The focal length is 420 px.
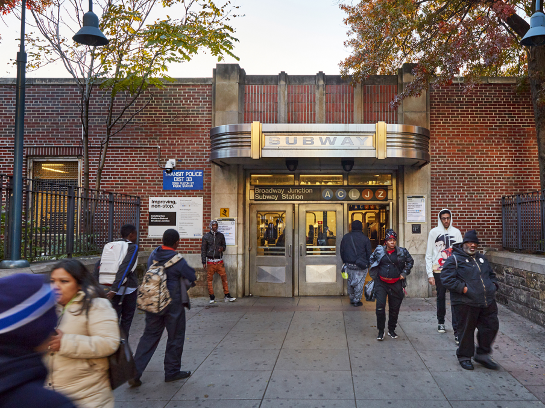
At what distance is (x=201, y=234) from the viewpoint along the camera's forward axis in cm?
1012

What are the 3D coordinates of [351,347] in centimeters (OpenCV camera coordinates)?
(112, 203, 592)

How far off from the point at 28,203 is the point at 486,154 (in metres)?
9.31

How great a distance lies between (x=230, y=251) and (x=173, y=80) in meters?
4.18

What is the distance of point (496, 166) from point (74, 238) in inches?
362

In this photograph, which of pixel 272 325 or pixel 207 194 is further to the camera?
pixel 207 194

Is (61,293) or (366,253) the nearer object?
(61,293)

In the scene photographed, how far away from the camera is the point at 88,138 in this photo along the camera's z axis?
33.2 feet

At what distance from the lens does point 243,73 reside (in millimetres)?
10346

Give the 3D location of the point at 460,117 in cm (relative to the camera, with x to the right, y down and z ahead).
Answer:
(450, -207, 982)

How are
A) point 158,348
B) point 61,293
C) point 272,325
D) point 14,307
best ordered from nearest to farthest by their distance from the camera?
point 14,307
point 61,293
point 158,348
point 272,325

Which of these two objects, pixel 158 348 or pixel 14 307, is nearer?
pixel 14 307

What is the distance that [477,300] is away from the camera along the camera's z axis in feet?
15.8

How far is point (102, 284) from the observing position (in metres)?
5.34

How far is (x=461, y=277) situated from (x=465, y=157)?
575cm

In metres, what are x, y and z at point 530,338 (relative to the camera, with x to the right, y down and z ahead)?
(3.85, 2.01, 6.06)

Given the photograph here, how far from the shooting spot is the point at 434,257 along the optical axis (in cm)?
665

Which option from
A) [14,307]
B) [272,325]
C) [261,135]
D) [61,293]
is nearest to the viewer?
[14,307]

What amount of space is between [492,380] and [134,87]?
841cm

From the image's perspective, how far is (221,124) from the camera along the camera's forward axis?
10.1 m

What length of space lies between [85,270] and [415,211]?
8332 millimetres

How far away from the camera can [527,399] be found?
4.03 m

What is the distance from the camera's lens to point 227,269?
391 inches
